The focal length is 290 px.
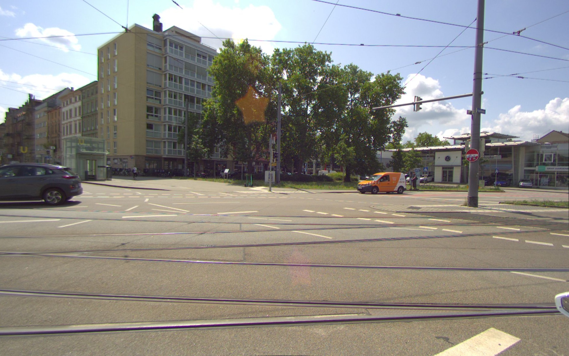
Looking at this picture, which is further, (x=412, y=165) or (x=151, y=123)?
(x=151, y=123)

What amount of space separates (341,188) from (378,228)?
19.9m

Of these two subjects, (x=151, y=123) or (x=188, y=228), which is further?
(x=151, y=123)

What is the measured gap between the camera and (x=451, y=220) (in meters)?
9.60

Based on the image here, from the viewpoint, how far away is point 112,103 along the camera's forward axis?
51083 mm

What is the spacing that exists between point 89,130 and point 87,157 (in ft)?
113

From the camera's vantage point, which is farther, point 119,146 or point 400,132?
point 119,146

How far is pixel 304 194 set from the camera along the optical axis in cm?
2012

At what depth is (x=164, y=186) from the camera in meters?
25.2

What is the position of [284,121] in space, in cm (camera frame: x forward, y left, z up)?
(4172, 26, 808)

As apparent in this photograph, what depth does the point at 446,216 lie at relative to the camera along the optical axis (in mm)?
10417

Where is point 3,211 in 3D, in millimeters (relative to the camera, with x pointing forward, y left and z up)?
(9955, 9669, -1017)

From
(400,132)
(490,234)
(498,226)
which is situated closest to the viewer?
(490,234)

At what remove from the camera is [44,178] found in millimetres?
11030

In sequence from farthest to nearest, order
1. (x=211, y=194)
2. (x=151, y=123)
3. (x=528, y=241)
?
(x=151, y=123) → (x=211, y=194) → (x=528, y=241)

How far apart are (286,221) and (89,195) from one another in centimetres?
845

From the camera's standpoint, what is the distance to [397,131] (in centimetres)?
4445

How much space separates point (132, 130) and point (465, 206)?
153ft

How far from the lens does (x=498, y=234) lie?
24.3 ft

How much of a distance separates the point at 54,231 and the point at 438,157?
219 feet

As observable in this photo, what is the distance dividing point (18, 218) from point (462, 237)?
482 inches

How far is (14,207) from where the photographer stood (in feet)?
35.8

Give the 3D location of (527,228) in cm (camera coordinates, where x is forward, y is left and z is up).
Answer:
(834, -689, -132)
